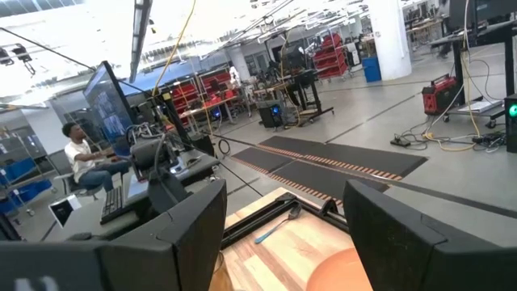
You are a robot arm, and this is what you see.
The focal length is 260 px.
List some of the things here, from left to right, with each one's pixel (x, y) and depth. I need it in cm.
- blue bin: [14, 170], 488.9 cm
- blue bin: [28, 192], 540.9 cm
- black computer monitor: [111, 109], 120.1 cm
- black keyboard: [113, 208], 126.2 cm
- red storage rack: [182, 94], 599.0 cm
- red storage rack: [222, 76], 609.7 cm
- black floor mat: [267, 162], 445.9 cm
- spoon with blue handle: [294, 213], 89.7 cm
- black floor mat: [312, 179], 328.3 cm
- red storage rack: [329, 61], 620.8 cm
- orange plate: [343, 270], 61.9 cm
- blue bin: [372, 73], 622.5 cm
- black floor mat: [396, 166], 292.4 cm
- red portable generator: [442, 91], 357.8 cm

